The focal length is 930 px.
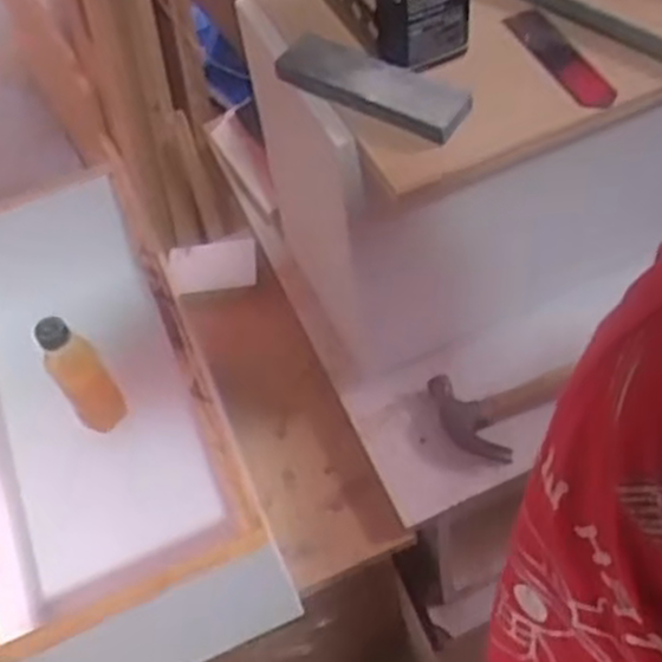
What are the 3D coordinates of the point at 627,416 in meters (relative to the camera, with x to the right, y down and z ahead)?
(0.081, 0.023, 0.251)

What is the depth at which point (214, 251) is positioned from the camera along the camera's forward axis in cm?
136.4

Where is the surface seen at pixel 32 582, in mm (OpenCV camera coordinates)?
(-296, 249, 950)

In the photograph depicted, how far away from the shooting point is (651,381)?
0.244m

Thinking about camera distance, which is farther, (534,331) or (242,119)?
(242,119)

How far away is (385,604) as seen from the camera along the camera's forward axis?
1.292m

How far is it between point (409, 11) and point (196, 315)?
572 millimetres

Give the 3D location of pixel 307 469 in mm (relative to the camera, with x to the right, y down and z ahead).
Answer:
(-28, 169, 1143)

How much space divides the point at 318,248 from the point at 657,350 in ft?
2.681

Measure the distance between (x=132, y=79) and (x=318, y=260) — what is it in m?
0.747

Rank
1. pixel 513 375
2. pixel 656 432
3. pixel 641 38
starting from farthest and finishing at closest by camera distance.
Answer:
pixel 513 375
pixel 641 38
pixel 656 432

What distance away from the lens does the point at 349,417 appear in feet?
3.824

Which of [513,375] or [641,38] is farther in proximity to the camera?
[513,375]

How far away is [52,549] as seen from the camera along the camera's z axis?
999mm

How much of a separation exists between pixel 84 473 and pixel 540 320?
581 mm

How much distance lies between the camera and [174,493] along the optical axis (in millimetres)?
1059

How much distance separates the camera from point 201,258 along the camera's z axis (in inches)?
53.55

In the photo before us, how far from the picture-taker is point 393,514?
1105mm

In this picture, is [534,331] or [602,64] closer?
[602,64]

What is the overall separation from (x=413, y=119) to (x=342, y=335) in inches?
14.39

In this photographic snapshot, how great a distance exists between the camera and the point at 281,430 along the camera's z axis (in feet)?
3.796

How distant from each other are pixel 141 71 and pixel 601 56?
972 millimetres

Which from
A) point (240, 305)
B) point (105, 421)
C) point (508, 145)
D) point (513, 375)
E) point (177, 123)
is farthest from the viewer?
point (177, 123)
